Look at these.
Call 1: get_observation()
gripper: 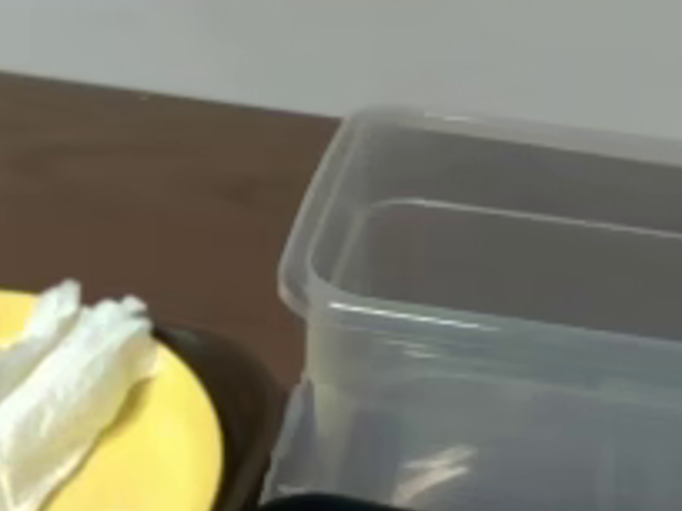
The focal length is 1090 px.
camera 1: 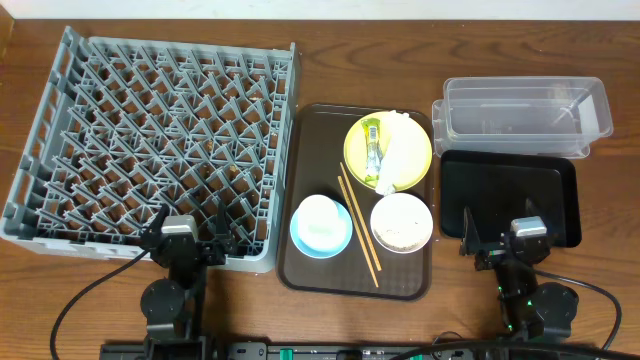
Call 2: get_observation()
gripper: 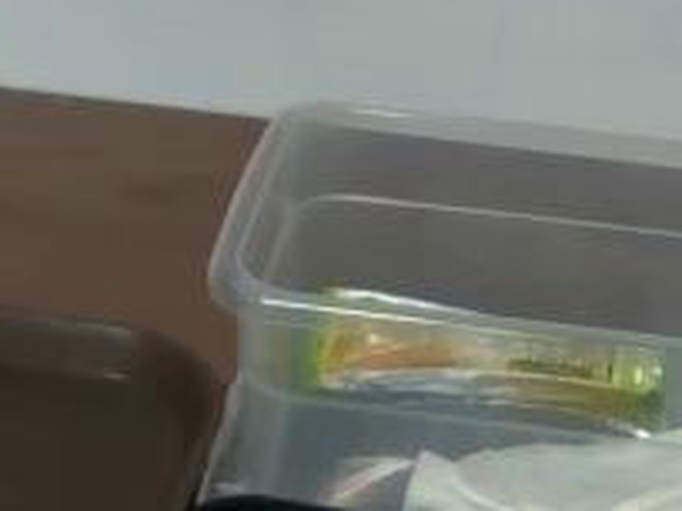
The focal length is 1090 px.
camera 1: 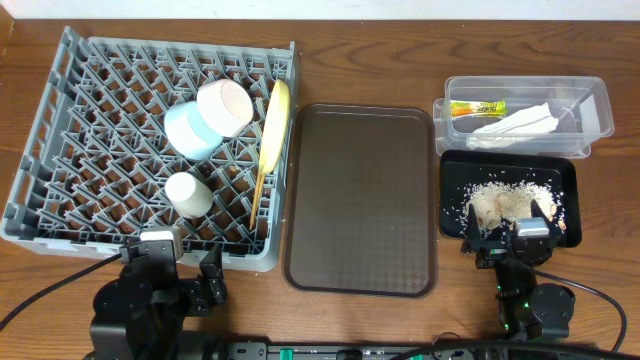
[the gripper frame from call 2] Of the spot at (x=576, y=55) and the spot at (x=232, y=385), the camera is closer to the spot at (x=232, y=385).
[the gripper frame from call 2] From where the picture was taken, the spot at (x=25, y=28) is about 0.62 m away.
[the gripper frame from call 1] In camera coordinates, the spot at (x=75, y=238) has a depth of 0.50 m.
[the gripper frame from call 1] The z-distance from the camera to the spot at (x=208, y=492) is 0.33 m.
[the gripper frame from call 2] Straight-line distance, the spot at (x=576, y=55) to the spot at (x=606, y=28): 0.02 m.
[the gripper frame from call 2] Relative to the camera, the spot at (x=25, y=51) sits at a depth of 0.63 m.
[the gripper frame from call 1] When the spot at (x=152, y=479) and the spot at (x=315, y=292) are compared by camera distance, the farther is the spot at (x=152, y=479).
